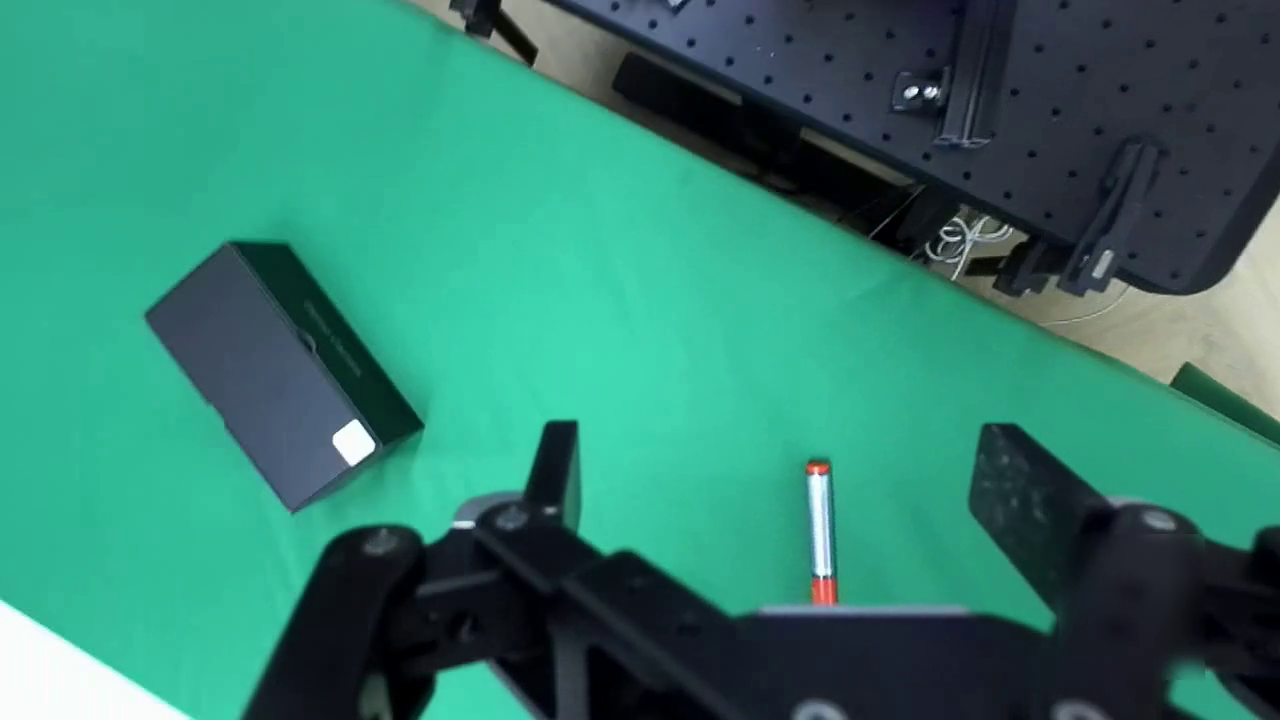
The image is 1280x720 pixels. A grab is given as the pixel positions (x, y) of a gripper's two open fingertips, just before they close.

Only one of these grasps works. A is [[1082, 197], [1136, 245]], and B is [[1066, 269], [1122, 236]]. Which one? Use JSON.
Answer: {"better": "A", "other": "too_narrow"}

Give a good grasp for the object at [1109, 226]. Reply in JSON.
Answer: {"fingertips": [[1077, 208], [1141, 230]]}

